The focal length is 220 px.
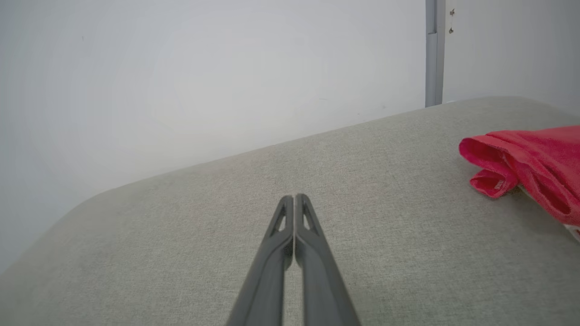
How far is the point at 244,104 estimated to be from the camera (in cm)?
59.3

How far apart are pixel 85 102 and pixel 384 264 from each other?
781mm

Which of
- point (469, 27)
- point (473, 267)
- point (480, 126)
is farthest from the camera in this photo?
point (469, 27)

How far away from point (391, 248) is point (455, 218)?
67 millimetres

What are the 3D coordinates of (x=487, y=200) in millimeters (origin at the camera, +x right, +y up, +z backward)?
(187, -37, -207)

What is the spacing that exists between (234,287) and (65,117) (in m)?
0.72

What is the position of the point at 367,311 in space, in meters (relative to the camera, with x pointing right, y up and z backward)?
(0.060, -0.116, -0.170)

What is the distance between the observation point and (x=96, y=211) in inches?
19.06

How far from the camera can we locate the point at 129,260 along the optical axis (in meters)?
0.30

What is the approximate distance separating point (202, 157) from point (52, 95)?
1.386 feet

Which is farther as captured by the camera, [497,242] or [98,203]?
[98,203]

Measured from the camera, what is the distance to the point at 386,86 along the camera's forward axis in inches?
22.13

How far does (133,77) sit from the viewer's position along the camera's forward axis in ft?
1.81

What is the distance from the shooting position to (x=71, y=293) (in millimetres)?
285

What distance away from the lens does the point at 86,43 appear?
1.668 ft

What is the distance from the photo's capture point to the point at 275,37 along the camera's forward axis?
1.674 ft

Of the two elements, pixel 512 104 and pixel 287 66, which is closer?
pixel 512 104
